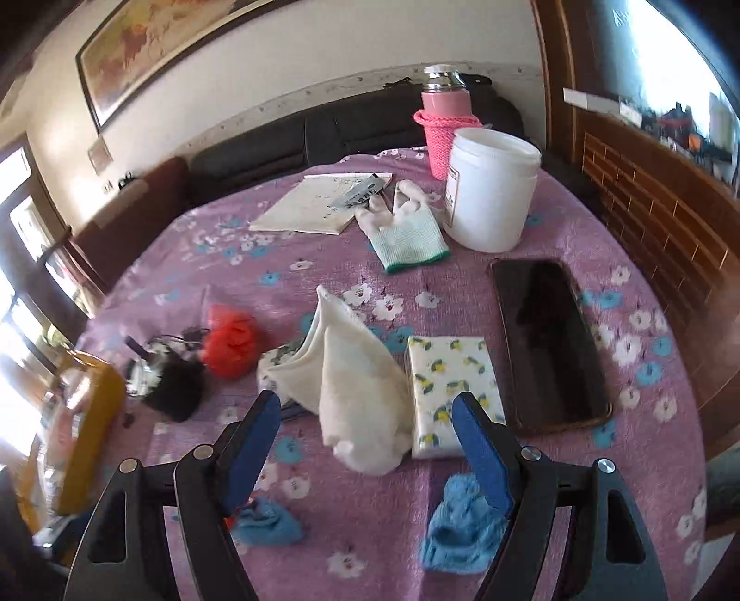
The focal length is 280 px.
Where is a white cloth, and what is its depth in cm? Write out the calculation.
Position in the image: (356, 384)
Endpoints: (317, 415), (386, 348)
Size in the image = sqrt((386 - 317)**2 + (415 - 348)**2) = 96 px
Real size ~ 6.2 cm
Distance = focal length * real size / size in the image = 280 * 6.2 / 96 = 18.1 cm
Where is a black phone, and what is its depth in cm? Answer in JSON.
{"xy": [551, 346], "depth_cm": 17.5}
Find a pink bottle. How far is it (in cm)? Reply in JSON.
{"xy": [444, 124], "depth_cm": 30.5}
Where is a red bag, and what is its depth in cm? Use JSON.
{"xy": [231, 341], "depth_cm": 22.3}
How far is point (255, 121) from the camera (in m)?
1.30
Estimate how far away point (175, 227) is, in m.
0.60
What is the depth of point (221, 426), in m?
0.20
